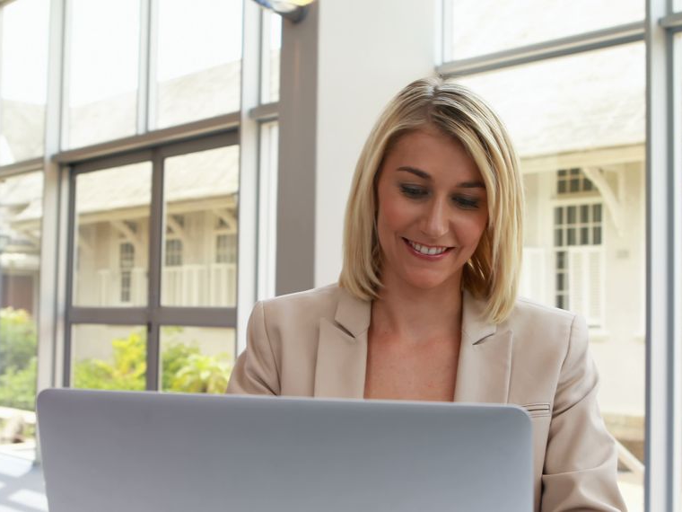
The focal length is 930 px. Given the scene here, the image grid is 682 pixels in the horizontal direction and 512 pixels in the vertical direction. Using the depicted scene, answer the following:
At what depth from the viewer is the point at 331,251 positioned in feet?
14.1

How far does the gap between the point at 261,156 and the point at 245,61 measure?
0.58 m

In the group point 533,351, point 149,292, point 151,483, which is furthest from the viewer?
point 149,292

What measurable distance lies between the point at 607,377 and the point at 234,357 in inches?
99.5

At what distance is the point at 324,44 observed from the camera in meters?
4.29

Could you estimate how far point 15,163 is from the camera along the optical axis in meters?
8.14

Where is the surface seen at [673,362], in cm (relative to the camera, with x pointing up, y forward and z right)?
(-42, 365, 131)

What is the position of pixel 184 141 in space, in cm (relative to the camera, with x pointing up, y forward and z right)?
(76, 627, -104)

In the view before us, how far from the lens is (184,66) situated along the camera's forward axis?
629 centimetres

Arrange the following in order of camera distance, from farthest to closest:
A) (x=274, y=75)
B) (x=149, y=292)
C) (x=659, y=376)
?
1. (x=149, y=292)
2. (x=274, y=75)
3. (x=659, y=376)

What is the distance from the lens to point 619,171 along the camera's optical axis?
3893 mm

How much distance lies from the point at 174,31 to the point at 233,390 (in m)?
5.37

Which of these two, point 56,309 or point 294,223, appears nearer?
point 294,223

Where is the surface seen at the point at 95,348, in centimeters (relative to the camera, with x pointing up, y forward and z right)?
(-70, 718, -187)

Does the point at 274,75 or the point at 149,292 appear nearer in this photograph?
the point at 274,75

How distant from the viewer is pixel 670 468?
3668 mm

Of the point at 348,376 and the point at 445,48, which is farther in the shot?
the point at 445,48

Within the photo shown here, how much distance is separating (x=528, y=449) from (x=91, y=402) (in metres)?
0.38

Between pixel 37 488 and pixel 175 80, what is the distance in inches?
117

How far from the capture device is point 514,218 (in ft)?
4.50

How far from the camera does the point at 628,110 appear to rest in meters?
3.90

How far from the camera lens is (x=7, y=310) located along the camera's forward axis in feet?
27.2

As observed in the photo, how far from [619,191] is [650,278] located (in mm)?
462
